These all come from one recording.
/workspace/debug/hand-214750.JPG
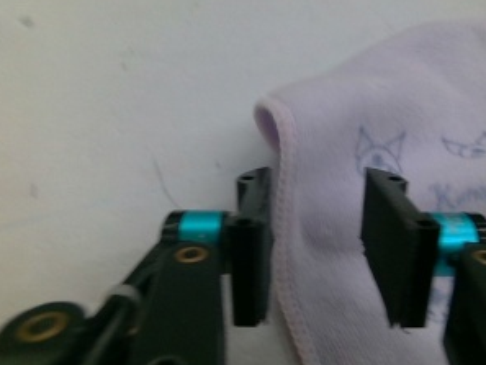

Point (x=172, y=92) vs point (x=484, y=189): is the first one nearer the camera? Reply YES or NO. NO
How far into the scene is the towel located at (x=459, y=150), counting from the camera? roughly 0.147 metres
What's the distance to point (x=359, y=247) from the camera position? roughly 0.108 metres
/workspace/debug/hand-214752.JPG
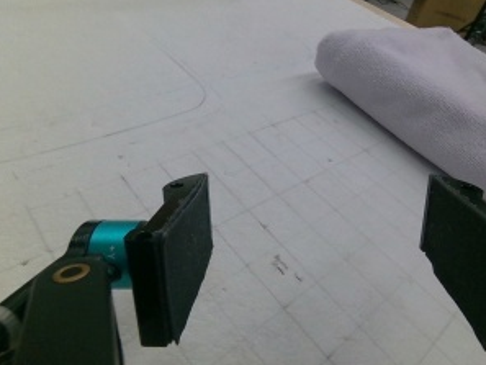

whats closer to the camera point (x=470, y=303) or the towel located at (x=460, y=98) point (x=470, y=303)
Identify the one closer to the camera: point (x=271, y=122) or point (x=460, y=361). point (x=460, y=361)
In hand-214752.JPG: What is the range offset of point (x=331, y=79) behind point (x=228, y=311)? roughly 0.126 metres
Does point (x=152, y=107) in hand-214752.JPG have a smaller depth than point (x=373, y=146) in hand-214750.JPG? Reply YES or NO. NO
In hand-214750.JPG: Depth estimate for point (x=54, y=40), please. roughly 0.181 metres
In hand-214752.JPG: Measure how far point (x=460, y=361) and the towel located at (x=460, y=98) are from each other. roughly 0.152 metres
